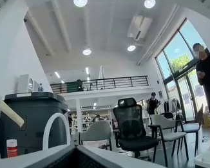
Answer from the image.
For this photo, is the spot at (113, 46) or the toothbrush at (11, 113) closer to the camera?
toothbrush at (11, 113)

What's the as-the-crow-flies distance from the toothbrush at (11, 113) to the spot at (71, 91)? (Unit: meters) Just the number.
5.89

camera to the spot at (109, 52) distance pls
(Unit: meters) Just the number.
7.10

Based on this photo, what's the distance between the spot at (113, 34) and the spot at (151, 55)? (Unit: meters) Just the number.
2.88

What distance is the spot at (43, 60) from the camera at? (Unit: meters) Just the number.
6.06

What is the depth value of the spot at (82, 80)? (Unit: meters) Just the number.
6.62

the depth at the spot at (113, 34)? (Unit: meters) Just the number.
5.96

